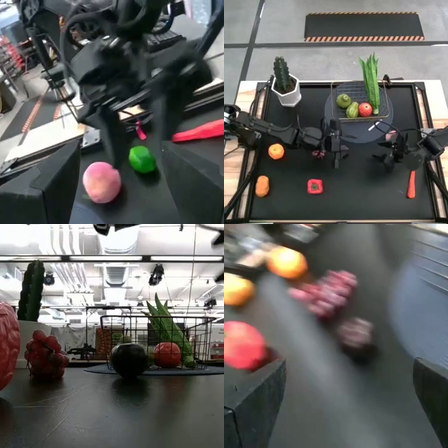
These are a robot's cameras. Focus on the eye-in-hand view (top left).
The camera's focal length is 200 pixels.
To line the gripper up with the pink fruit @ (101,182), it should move 0.014 m to the left and 0.189 m down.
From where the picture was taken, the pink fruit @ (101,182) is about 0.371 m away.
